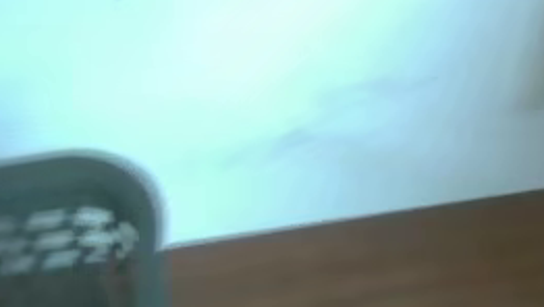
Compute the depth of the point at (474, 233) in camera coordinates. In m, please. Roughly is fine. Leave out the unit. 0.75
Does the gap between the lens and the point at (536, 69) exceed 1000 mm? No.
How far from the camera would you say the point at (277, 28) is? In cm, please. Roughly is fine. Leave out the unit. 57
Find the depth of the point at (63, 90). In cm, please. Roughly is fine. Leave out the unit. 57
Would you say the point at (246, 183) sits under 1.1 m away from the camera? Yes.
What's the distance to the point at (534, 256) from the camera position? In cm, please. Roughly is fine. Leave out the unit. 72
